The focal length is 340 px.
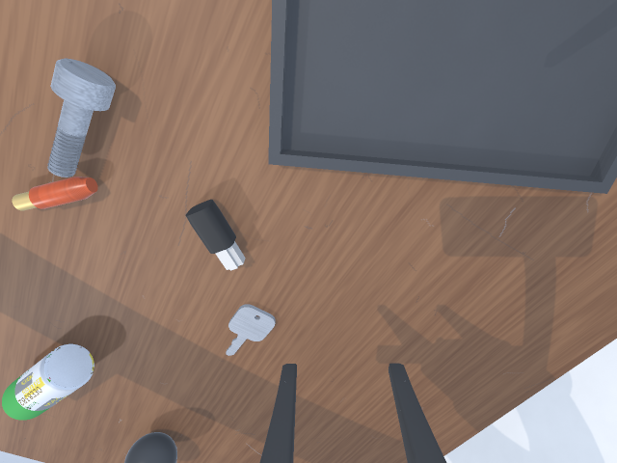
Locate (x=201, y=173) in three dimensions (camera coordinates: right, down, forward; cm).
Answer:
(-5.8, -3.2, 18.4)

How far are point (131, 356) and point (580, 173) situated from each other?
0.318 meters

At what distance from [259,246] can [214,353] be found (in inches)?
4.17

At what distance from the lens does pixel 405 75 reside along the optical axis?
15.4 cm

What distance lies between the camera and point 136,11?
14.7cm

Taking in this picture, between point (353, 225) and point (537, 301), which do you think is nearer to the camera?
point (353, 225)

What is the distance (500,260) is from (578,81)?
0.335ft

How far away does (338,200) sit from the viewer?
0.190m

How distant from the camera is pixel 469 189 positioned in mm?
185

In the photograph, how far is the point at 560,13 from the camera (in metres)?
0.141

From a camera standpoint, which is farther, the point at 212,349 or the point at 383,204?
the point at 212,349

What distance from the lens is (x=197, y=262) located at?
21.4 centimetres

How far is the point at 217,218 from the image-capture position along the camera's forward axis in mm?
185

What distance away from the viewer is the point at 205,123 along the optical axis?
17.1 centimetres

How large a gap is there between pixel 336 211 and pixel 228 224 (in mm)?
64

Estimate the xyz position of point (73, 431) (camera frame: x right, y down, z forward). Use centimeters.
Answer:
(-22.0, 18.7, 31.4)

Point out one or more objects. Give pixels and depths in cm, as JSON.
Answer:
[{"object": "key", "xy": [249, 326], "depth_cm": 23.7}, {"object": "battery", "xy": [48, 382], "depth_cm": 22.7}, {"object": "plug", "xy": [216, 233], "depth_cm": 18.6}, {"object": "ball", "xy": [152, 449], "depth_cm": 28.4}, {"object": "tray", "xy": [447, 90], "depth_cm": 15.7}, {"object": "bolt", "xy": [76, 112], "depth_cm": 15.3}]

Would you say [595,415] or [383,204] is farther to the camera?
[595,415]
